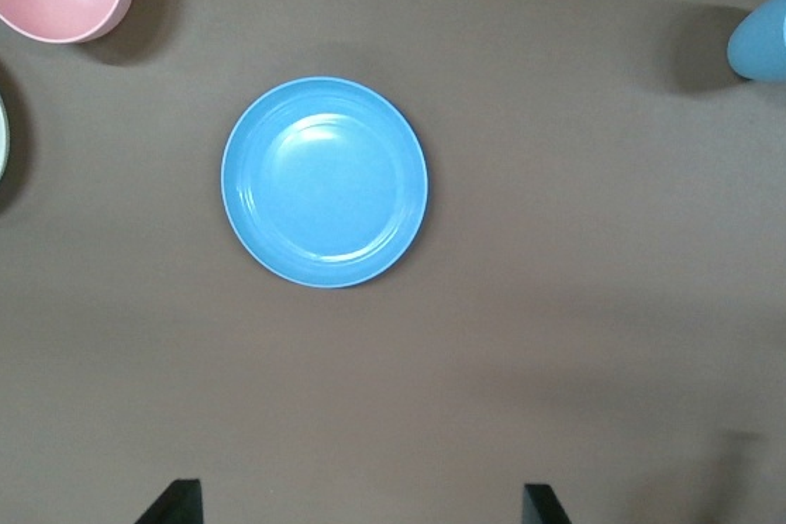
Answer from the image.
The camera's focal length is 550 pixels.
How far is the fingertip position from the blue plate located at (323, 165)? approx. 42 cm
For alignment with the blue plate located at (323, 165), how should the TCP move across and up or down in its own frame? left by 6 cm; up by 15 cm
